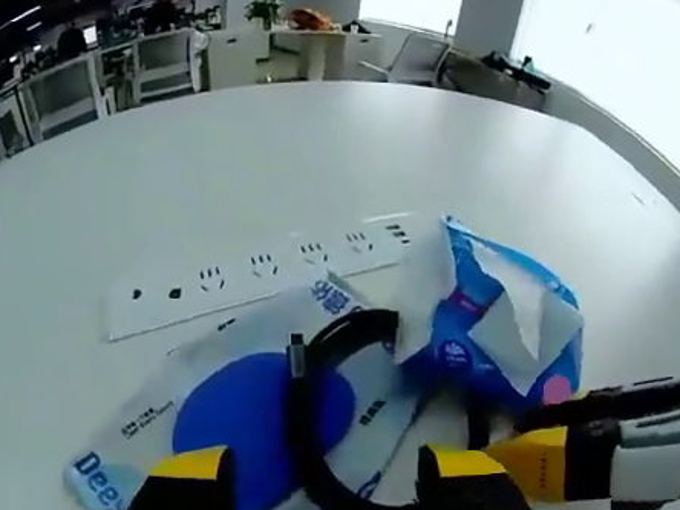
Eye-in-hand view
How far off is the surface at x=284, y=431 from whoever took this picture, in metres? 0.170
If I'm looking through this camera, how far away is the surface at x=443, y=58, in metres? 2.132
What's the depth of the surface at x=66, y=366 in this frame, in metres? 0.183
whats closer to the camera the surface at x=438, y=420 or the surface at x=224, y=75 surface at x=438, y=420
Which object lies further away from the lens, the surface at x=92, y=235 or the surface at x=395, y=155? surface at x=395, y=155
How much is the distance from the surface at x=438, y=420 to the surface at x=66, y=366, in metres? 0.294
